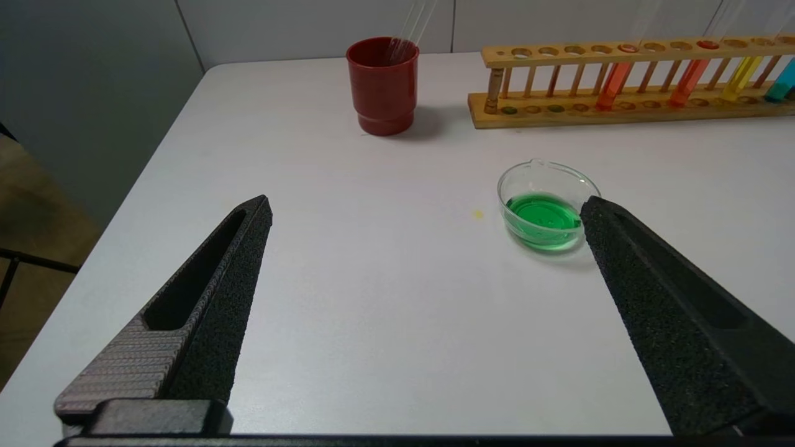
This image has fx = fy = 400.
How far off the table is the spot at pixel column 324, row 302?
Its height is 0 inches.

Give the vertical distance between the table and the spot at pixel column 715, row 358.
It's 8 inches up.

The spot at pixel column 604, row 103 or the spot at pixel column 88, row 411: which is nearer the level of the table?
The spot at pixel column 604, row 103 is lower.

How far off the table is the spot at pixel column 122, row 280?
It's 0 inches up.

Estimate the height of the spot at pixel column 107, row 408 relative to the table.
Its height is 9 inches.

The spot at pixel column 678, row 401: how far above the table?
Its height is 8 inches.

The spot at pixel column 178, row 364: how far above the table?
It's 8 inches up.

